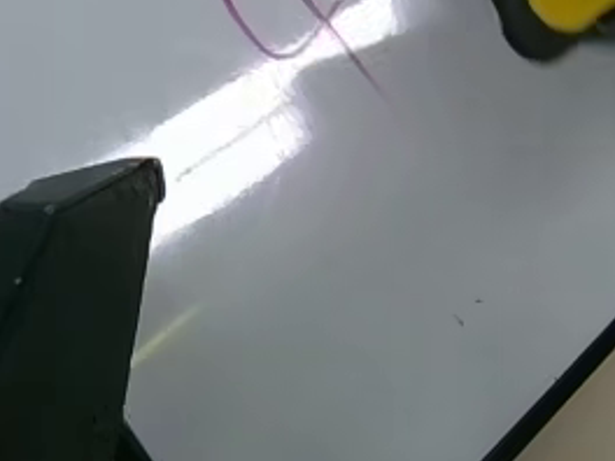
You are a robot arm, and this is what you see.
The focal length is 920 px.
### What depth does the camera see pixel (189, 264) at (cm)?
17.9 cm.

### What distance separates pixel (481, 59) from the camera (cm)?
21.9 cm.

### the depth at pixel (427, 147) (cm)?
20.6 cm.

